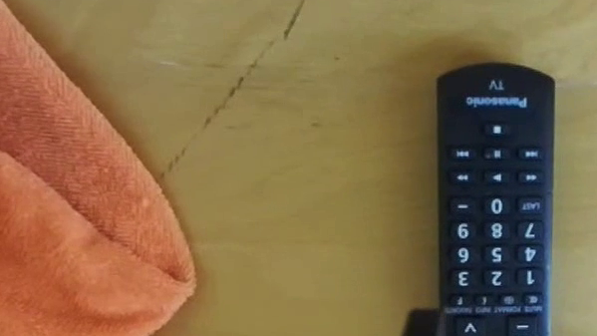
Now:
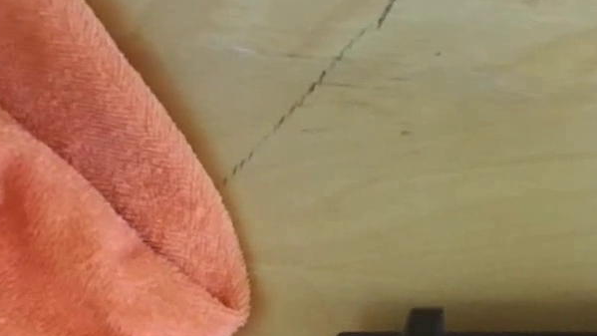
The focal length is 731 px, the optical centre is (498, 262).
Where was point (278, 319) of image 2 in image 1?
[220, 288]
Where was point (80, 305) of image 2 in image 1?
[50, 288]
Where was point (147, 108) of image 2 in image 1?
[91, 117]
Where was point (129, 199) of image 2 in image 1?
[80, 196]
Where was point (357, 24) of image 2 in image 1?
[267, 37]
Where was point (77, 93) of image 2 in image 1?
[26, 108]
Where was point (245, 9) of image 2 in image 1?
[168, 28]
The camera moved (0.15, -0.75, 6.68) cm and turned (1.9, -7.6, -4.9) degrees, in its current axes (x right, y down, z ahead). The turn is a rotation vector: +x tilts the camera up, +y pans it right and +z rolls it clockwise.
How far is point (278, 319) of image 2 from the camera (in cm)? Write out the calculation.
In image 1: (220, 288)
Lens distortion: small
Without the rotation = (220, 288) rotated by (-1.9, 7.6, 4.9) degrees = (324, 292)
Shift in x = 324 - 278 = 46 px
Pixels from centre = 324 - 498 = -174 px
Depth = (focal length × move right - pixels from centre × move ahead) / shift = (731 × 0.15 - (-174) × 6.68) / 46 = (109.65 - (-1162.32)) / 46 = 1271.97 / 46 = 27.7 cm
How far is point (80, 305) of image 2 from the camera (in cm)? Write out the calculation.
In image 1: (50, 288)
Lens distortion: small
Without the rotation = (50, 288) rotated by (-1.9, 7.6, 4.9) degrees = (172, 278)
Shift in x = 172 - 80 = 92 px
Pixels from centre = 172 - 498 = -326 px
Depth = (focal length × move right - pixels from centre × move ahead) / shift = (731 × 0.15 - (-326) × 6.68) / 92 = (109.65 - (-2177.68)) / 92 = 2287.33 / 92 = 24.9 cm
